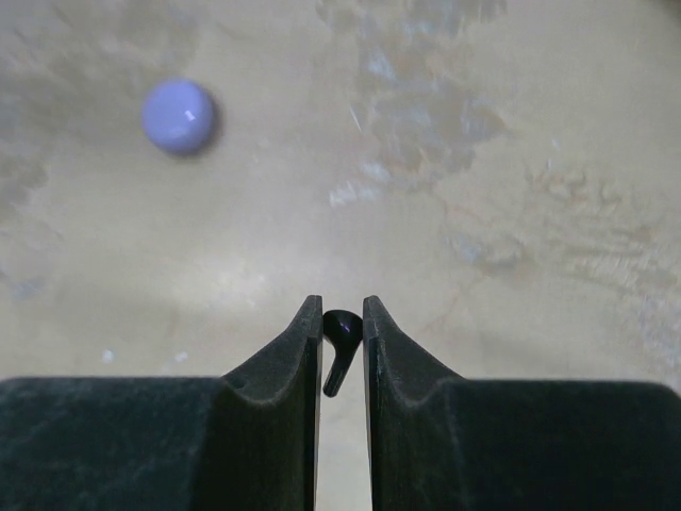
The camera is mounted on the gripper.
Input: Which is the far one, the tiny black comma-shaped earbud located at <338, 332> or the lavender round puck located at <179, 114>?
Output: The lavender round puck.
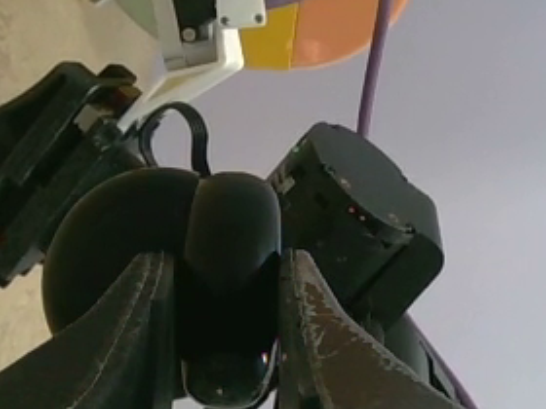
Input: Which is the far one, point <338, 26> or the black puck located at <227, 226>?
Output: Point <338, 26>.
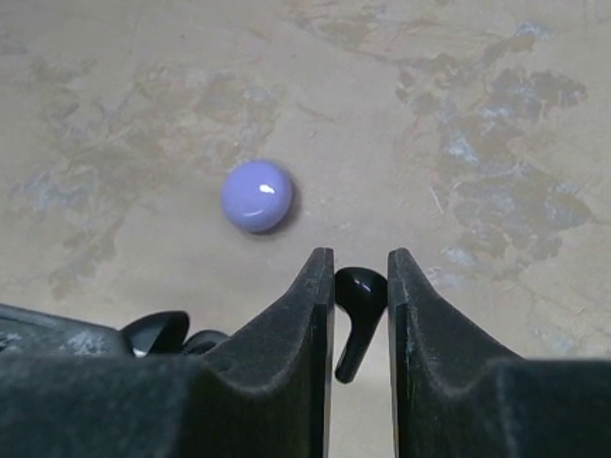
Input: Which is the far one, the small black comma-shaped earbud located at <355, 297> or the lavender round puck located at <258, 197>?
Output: The lavender round puck.
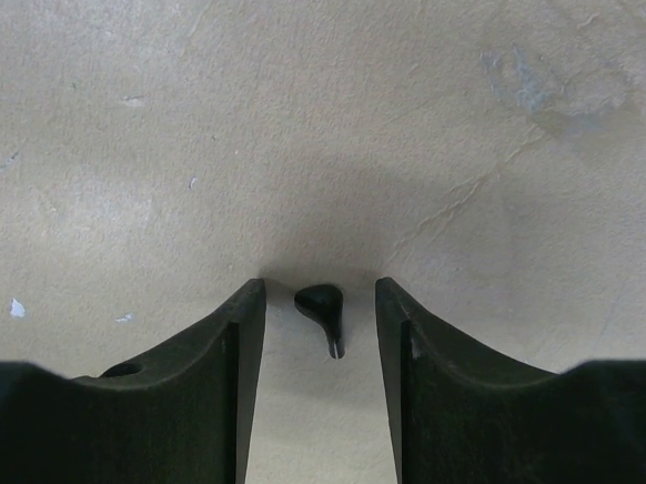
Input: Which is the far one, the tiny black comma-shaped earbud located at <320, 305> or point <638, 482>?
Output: The tiny black comma-shaped earbud located at <320, 305>.
